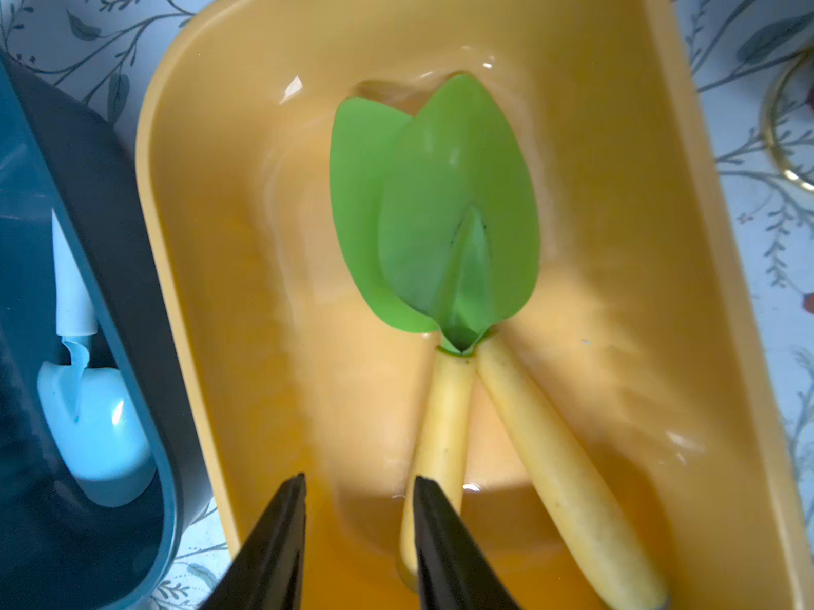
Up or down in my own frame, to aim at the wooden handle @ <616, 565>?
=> Down.
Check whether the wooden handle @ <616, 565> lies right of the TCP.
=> Yes
